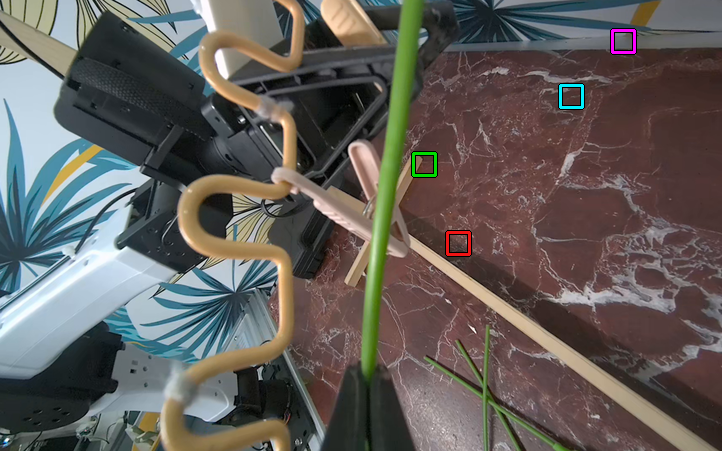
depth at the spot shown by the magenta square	385 millimeters
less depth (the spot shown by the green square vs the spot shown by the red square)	The spot shown by the red square
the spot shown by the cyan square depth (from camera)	400 millimeters
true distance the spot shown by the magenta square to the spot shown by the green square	320 millimeters
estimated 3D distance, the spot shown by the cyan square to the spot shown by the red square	252 millimeters
